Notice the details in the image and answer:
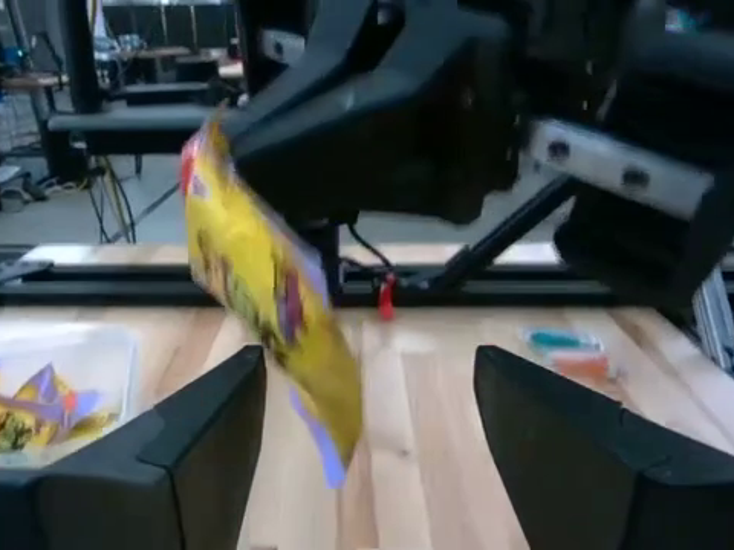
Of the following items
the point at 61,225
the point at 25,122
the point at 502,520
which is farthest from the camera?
the point at 25,122

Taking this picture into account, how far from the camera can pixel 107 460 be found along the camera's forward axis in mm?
57

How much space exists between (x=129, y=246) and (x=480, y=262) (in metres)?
0.455

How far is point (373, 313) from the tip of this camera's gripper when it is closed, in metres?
0.411

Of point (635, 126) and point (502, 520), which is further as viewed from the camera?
point (502, 520)

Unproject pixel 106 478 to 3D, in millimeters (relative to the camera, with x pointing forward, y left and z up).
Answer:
(43, 24, -19)

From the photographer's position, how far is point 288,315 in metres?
0.088

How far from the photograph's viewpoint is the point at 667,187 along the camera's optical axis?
0.396 ft

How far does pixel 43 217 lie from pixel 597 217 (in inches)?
161.43

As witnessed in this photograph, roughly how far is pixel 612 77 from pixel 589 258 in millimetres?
46

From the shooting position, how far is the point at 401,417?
379 millimetres

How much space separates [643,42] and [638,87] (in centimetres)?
1.2

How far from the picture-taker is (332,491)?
31.3 centimetres

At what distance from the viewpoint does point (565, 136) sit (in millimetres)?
132

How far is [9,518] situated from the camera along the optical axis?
3.4 cm

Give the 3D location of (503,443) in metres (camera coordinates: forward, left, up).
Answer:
(0.094, -0.025, -0.031)

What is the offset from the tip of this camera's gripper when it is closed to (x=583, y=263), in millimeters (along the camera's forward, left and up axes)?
(29, -57, 23)

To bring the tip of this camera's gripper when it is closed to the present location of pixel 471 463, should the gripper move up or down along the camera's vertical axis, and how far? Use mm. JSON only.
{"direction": "down", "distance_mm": 108}

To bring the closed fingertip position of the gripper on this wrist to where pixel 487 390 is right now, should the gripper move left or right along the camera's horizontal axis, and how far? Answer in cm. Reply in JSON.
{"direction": "right", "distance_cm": 2.3}

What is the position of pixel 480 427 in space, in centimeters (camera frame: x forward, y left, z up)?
(37.1, -8.3, -11.2)

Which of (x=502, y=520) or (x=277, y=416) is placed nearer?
(x=502, y=520)

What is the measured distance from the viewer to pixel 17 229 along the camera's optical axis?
319.2 centimetres

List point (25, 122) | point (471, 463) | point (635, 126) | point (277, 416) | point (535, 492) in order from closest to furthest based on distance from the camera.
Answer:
point (535, 492), point (635, 126), point (471, 463), point (277, 416), point (25, 122)

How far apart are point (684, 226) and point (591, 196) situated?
0.026m

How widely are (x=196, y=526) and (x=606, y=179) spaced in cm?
12.0

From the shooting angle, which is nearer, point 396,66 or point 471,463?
point 396,66

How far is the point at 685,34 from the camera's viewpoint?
0.109m
